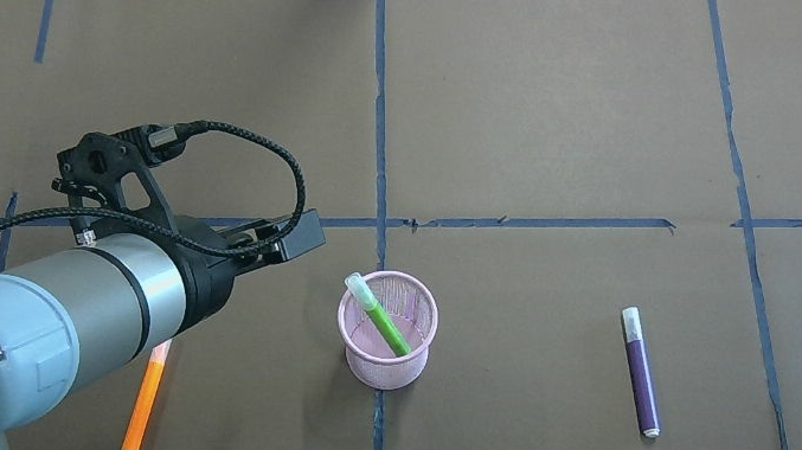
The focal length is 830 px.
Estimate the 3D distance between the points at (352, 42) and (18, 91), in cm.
38.9
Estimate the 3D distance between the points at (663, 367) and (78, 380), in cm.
59.7
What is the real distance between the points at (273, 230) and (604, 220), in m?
0.46
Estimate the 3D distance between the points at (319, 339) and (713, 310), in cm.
41.1
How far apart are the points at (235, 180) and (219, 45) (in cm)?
18.5
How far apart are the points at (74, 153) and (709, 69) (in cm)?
75.1
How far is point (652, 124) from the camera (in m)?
0.94
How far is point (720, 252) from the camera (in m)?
0.89
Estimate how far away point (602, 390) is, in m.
0.83
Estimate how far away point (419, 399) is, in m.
0.83
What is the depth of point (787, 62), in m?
0.98
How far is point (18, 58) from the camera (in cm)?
97.2
